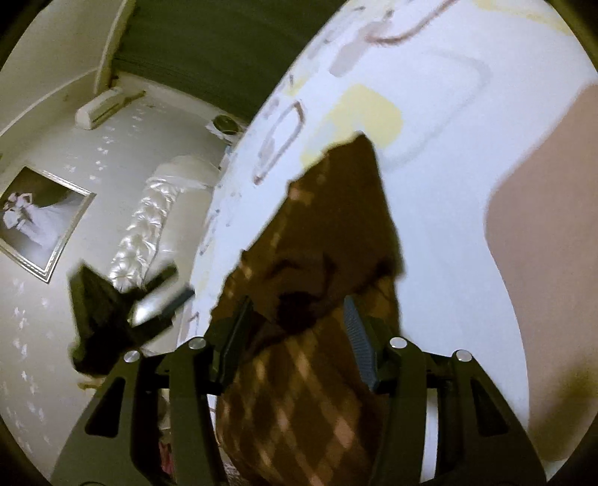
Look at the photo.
Of pixel <277, 143> and pixel <100, 219>, which is a longer way from the camera? Return JSON.
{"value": "pixel <100, 219>"}
Less than 9 in from the camera: is that where pixel <425, 212> is? Return JSON.
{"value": true}
Which is nearer to us in this shot, pixel <241, 415> or pixel <224, 121>? Return JSON.
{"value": "pixel <241, 415>"}
